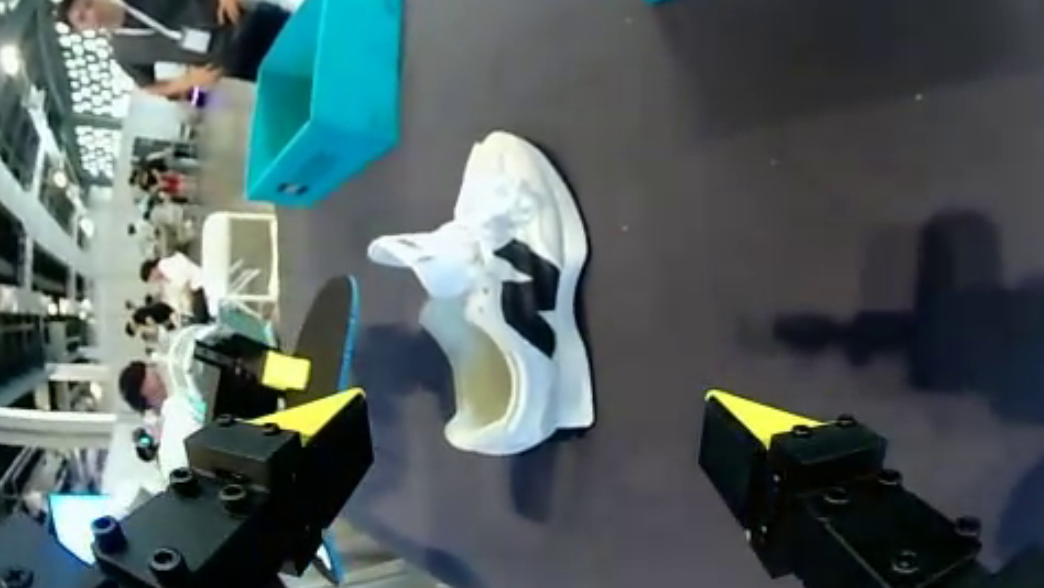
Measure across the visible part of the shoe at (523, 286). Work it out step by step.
True span ≈ 14.6 cm
Endpoints: (426, 329), (584, 261)
Apparent span = √((584 − 426)² + (329 − 261)²) = 172 px
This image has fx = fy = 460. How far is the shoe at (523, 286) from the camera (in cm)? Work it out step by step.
Depth = focal length × true span / apparent span = 460 × 14.6 / 172 = 39.0 cm
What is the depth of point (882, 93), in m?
0.247
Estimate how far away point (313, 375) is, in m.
0.302
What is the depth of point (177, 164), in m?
6.265
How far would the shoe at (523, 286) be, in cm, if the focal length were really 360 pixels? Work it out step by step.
Depth = focal length × true span / apparent span = 360 × 14.6 / 172 = 30.6 cm
